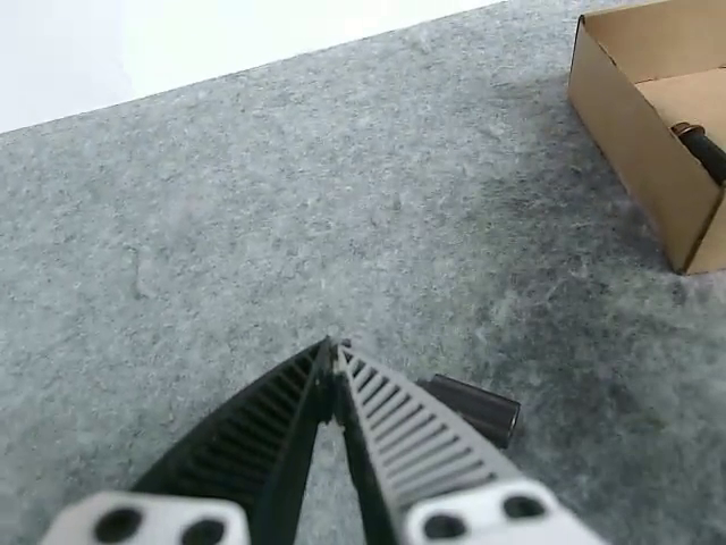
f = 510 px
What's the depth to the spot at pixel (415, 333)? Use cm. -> 22.5 cm
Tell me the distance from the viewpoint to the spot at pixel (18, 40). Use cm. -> 36.3 cm
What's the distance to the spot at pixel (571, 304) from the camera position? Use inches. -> 8.7 in
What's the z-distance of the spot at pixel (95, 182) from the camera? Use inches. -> 13.5 in
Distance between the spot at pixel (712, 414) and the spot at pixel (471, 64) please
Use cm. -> 27.0 cm
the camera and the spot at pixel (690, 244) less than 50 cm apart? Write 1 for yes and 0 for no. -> 1
